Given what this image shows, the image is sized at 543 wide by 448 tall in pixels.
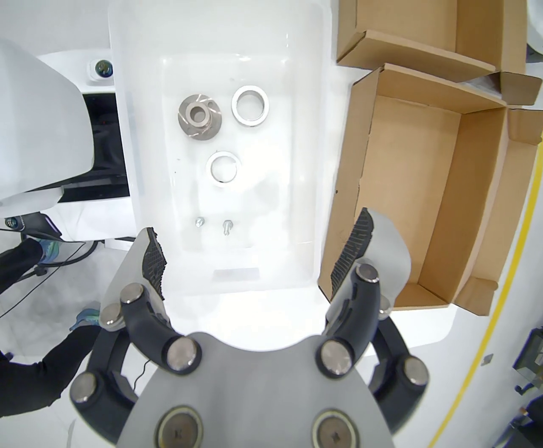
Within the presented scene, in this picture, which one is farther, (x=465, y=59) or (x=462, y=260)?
(x=462, y=260)

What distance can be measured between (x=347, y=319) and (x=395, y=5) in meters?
0.41

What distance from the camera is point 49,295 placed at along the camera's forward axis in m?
1.06

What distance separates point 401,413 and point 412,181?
361 millimetres

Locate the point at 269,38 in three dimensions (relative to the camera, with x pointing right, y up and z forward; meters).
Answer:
(0.011, 0.231, 0.251)

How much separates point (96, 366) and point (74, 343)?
119.6 cm

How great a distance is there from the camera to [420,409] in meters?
1.72

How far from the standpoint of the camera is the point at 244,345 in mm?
375

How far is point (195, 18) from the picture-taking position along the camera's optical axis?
0.671ft

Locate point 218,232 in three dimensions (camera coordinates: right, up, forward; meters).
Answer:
(-0.067, -0.022, 0.317)

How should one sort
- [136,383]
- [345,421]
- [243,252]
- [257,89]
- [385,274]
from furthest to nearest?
[136,383] > [243,252] > [257,89] > [385,274] > [345,421]

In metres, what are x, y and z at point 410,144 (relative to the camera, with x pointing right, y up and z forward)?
(0.238, 0.116, 0.308)

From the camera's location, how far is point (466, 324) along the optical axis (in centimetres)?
144.3

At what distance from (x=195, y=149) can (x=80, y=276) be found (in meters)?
1.20

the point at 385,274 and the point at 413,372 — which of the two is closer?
the point at 413,372

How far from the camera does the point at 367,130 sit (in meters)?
0.24

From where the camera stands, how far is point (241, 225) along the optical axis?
31.8 centimetres

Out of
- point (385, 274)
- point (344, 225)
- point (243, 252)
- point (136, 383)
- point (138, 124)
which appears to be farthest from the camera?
point (136, 383)

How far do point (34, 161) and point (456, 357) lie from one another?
8.675 ft

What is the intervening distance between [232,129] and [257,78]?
0.07 metres

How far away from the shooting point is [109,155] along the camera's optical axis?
617 millimetres

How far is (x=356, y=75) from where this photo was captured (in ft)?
0.90

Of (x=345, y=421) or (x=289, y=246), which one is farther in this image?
(x=289, y=246)
